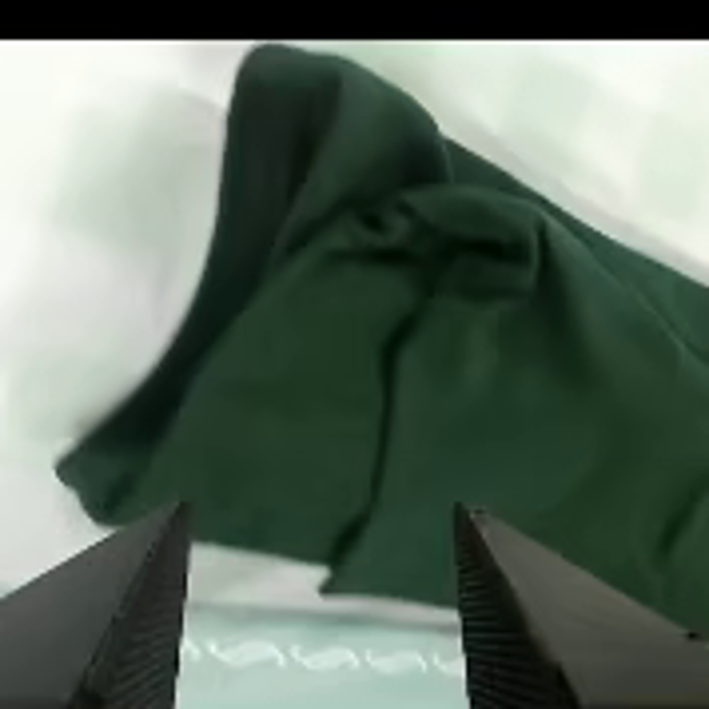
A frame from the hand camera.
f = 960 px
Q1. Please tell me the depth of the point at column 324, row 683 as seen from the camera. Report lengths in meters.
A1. 0.370 meters

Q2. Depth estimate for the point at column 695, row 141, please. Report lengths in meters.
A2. 0.433 meters

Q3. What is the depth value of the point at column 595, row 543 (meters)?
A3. 0.404 meters

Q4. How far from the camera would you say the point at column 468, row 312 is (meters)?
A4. 0.352 meters

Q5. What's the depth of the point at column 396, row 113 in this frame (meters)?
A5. 0.333 meters

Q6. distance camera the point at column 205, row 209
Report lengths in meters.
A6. 0.323 meters

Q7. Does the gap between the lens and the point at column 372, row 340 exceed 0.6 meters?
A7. No

